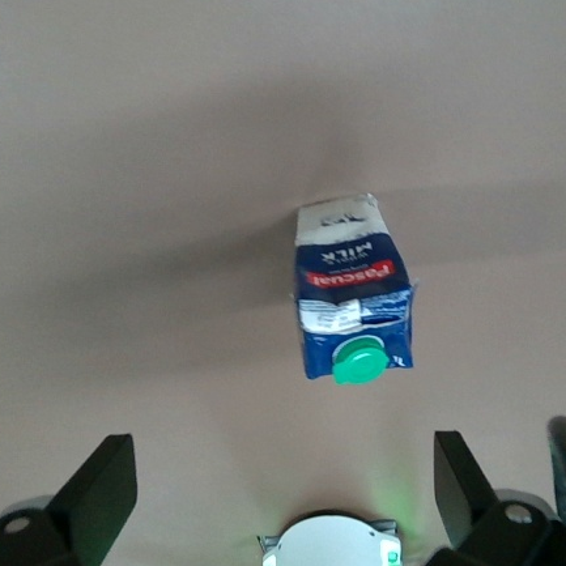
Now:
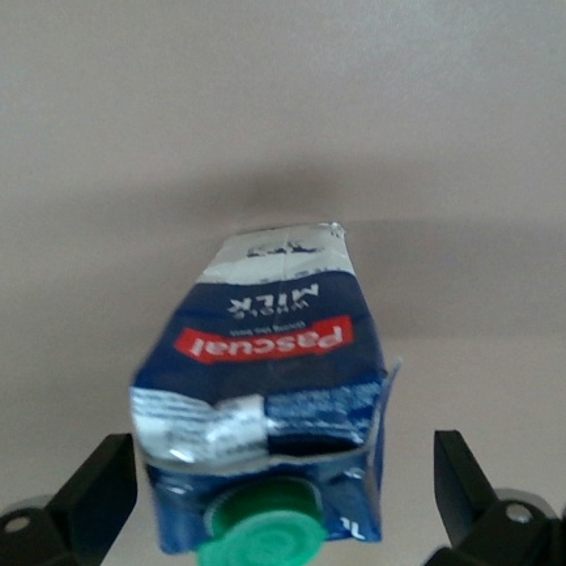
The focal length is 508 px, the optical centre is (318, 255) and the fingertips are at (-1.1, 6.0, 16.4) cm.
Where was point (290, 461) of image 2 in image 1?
[372, 326]
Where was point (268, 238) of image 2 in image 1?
[330, 210]
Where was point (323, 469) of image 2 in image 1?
[385, 330]
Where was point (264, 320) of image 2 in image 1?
[345, 265]
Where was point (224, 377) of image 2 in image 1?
[335, 292]
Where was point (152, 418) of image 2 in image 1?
[310, 312]
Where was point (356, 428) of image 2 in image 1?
[399, 310]
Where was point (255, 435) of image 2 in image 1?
[355, 316]
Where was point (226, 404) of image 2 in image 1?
[343, 303]
